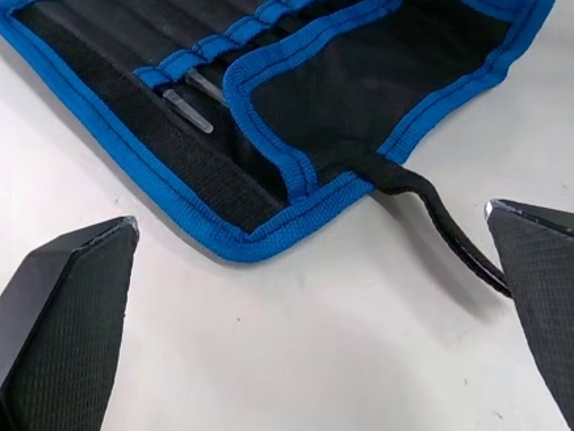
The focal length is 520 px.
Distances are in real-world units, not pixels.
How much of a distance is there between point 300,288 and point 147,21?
139 millimetres

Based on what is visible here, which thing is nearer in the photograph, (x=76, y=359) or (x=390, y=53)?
(x=76, y=359)

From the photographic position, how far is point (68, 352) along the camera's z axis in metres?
0.069

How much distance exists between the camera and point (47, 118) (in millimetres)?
189

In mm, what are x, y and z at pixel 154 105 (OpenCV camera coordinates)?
(-50, -41, 191)

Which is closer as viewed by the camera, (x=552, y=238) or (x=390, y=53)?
(x=552, y=238)

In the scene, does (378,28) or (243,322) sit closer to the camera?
(243,322)

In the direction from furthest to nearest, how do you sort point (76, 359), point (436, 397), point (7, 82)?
point (7, 82) > point (436, 397) > point (76, 359)

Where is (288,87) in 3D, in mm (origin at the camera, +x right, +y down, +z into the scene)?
(0, -50, 197)

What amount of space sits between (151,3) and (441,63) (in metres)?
0.133

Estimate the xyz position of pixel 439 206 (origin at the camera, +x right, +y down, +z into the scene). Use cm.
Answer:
(5.1, -0.3, 17.5)

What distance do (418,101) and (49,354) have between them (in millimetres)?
173

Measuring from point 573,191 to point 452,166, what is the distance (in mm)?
45

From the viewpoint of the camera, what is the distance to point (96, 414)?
0.257 ft

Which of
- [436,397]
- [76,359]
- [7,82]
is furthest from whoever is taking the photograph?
[7,82]

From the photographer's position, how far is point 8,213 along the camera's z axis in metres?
0.165

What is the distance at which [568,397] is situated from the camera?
81mm

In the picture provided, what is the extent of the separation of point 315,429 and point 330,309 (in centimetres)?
3.4

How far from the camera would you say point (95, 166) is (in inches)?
7.08

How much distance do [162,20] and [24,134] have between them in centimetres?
8.0

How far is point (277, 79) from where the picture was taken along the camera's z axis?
198 mm

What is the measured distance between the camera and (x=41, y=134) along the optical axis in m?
0.185

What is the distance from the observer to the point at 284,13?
0.231 meters
